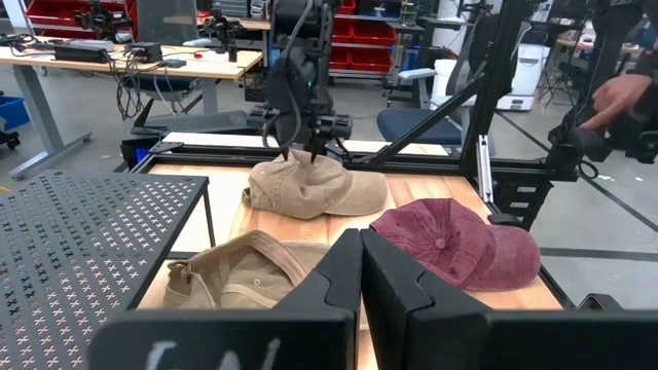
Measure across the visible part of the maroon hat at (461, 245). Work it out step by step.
Physical span ≈ 24.2 cm
Opposite edges: (385, 212), (533, 277)
Apparent span = √((533 − 385)² + (277 − 212)²) = 162 px
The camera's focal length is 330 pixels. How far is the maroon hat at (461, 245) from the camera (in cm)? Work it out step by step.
Depth = focal length × physical span / apparent span = 330 × 24.2 / 162 = 49.3 cm
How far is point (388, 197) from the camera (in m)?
0.710
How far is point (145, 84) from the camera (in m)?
2.720
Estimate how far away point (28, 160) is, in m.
2.524
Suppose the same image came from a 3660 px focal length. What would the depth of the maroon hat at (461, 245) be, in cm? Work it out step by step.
Depth = focal length × physical span / apparent span = 3660 × 24.2 / 162 = 546.7 cm
